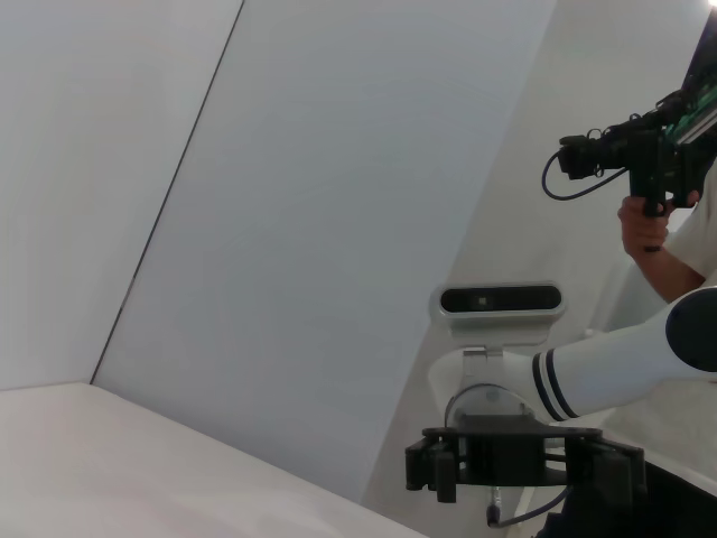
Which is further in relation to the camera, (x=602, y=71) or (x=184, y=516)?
(x=602, y=71)

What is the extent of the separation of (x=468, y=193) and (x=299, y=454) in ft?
1.287

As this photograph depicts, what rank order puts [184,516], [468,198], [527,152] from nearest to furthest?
[184,516] < [468,198] < [527,152]

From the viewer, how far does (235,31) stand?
889 millimetres

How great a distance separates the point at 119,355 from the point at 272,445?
23.2 cm

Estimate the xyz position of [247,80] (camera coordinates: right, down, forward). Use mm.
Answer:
(-135, -249, 888)

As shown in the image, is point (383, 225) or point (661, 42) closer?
point (383, 225)

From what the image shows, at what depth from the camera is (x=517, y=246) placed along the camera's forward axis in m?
1.745

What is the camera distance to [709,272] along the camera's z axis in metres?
1.057

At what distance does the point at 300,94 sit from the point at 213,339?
0.336 meters

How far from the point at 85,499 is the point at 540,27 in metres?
0.750

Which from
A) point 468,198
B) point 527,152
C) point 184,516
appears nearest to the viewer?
point 184,516

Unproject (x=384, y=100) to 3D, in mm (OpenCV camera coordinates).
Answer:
(44, -222, 882)

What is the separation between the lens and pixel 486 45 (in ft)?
2.892

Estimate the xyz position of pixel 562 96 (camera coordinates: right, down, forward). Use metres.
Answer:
(0.554, -0.459, 1.797)

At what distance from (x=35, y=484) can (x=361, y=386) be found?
0.404 metres

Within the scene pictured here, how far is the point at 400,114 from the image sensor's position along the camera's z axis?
880 millimetres

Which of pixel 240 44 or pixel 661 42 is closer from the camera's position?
pixel 240 44

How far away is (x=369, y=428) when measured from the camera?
853 mm

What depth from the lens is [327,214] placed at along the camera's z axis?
0.878m

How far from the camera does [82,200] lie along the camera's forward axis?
0.731 m

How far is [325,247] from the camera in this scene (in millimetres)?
875

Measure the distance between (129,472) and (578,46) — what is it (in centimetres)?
161.4
